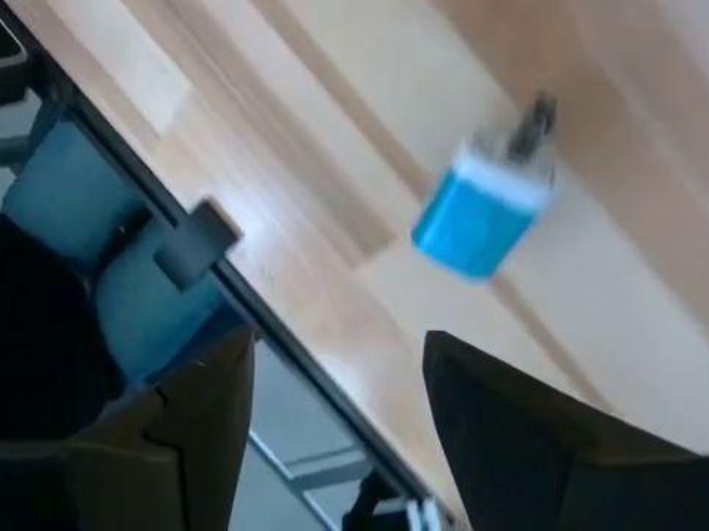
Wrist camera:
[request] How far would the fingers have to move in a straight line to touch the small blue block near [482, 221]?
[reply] 5.5 centimeters, roughly.
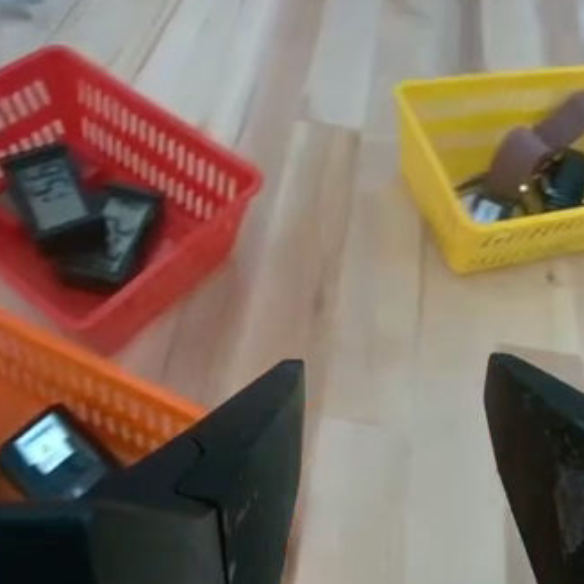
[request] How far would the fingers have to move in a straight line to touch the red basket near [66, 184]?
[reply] 25.6 centimeters, roughly.
